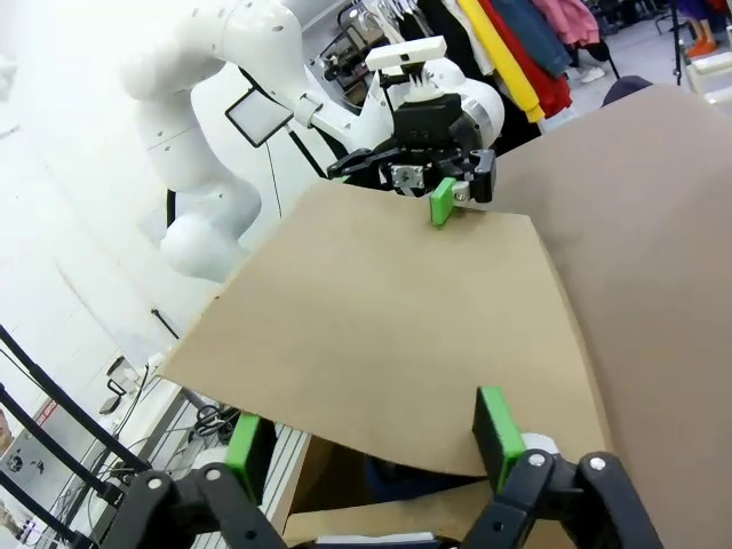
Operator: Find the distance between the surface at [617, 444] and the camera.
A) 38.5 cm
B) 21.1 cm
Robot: B) 21.1 cm
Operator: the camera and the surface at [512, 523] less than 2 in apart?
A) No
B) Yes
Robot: A) No
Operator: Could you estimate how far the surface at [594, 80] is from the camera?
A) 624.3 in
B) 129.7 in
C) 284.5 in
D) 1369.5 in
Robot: B) 129.7 in
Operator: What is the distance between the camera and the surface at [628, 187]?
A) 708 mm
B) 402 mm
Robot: B) 402 mm
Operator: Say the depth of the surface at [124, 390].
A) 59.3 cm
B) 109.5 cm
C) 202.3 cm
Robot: B) 109.5 cm
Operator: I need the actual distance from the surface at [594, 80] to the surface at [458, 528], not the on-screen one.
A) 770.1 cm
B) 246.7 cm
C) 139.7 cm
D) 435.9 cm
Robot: D) 435.9 cm
